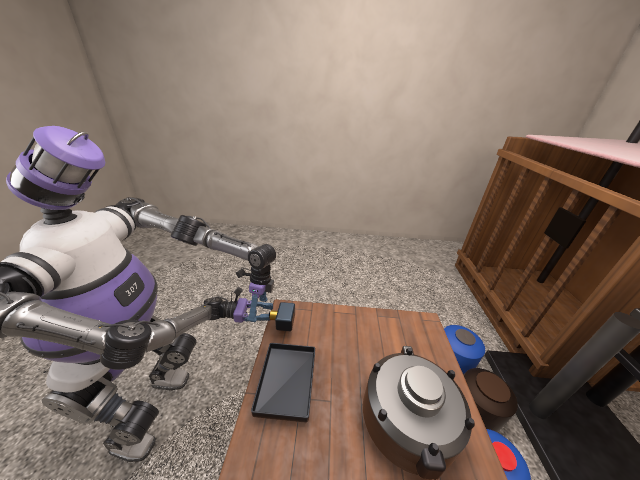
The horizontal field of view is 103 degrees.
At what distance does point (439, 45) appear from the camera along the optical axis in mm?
2171

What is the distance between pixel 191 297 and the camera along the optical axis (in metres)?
2.129

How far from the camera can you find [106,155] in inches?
105.46

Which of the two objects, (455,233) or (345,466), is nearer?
(345,466)

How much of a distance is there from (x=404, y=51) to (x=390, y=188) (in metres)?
1.247

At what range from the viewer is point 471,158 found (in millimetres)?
2628

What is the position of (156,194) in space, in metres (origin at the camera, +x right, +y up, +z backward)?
(-2.004, 0.558, -3.099)

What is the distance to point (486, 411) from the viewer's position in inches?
50.46

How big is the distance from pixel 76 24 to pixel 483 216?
13.239 feet

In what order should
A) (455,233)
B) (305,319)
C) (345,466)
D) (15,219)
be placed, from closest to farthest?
(345,466) < (305,319) < (15,219) < (455,233)

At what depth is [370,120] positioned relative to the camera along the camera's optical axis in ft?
8.233

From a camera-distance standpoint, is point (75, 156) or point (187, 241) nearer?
point (75, 156)

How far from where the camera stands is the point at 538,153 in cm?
203.1

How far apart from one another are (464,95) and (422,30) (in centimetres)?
67.4

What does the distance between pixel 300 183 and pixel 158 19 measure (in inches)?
73.97

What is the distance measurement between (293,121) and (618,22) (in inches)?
108.67

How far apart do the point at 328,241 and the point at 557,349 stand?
82.17 inches

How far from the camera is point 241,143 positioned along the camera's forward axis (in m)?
2.712

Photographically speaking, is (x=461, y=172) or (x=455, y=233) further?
(x=455, y=233)

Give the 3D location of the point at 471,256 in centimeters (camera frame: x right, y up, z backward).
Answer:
(154.3, -16.8, -257.5)

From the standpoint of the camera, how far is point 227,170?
2.878m

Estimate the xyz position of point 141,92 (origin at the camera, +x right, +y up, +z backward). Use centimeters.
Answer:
(-178.1, 147.2, -252.3)

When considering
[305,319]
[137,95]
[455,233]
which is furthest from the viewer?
[455,233]
